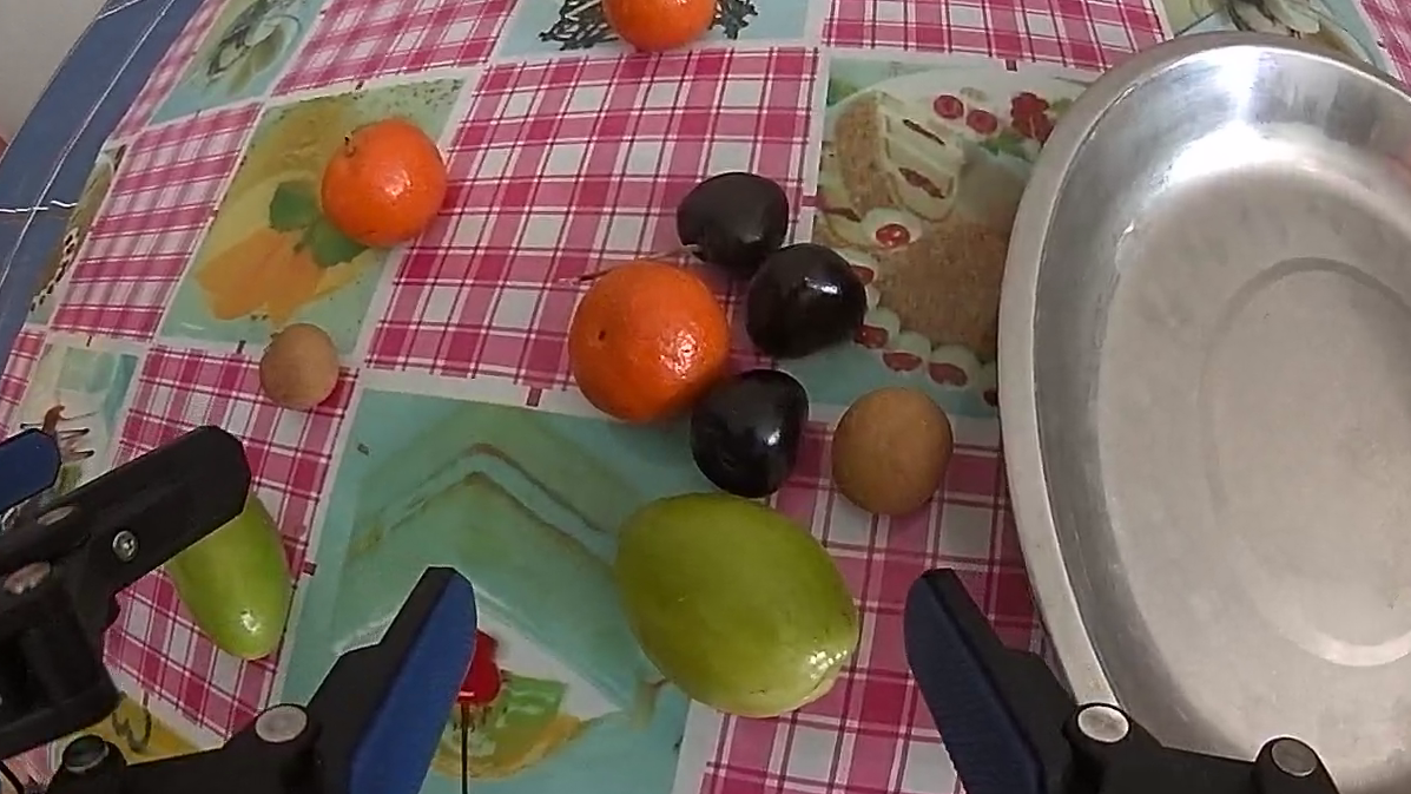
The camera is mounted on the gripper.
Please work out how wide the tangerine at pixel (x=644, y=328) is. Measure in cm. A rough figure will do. 4 cm
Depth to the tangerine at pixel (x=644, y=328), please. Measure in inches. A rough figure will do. 6 in
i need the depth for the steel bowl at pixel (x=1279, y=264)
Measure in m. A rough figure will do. 0.15 m
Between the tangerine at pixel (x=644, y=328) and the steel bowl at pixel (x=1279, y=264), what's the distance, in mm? 176 mm
